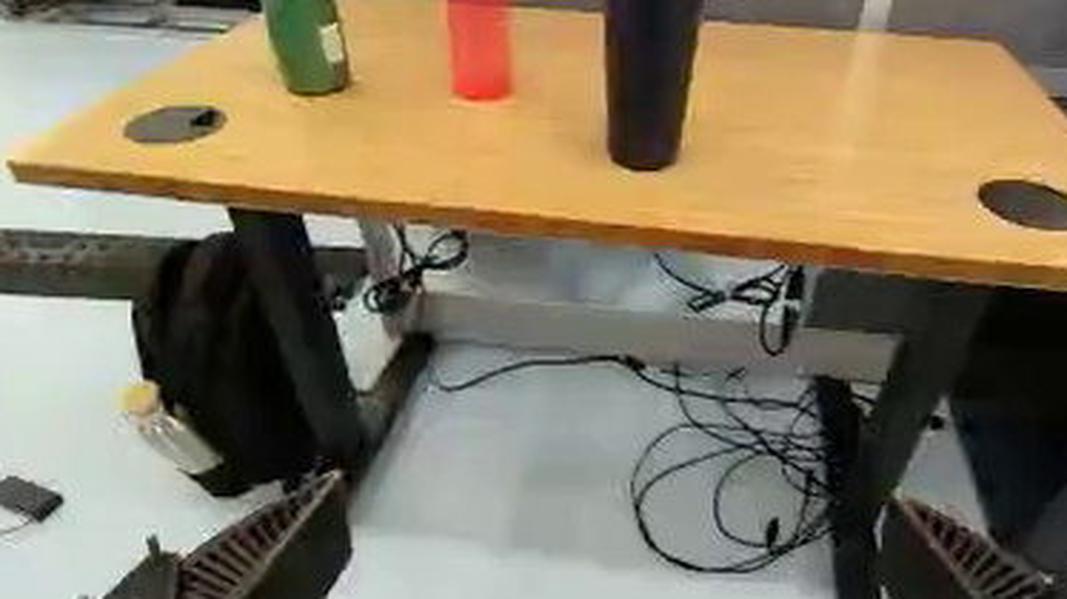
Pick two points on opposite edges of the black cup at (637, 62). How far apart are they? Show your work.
Physical span ~ 7.3 cm
Opposite edges: (606, 62), (691, 62)
Span in the image = 691 - 606 = 85 px
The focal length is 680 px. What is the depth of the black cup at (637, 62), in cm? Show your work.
Distance from the camera = focal length * physical span / span in the image = 680 * 7.3 / 85 = 58.4 cm
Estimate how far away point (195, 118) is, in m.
0.709
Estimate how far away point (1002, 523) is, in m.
1.153
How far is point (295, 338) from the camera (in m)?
0.962
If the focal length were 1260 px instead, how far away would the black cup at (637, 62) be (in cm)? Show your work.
Distance from the camera = focal length * physical span / span in the image = 1260 * 7.3 / 85 = 108.2 cm
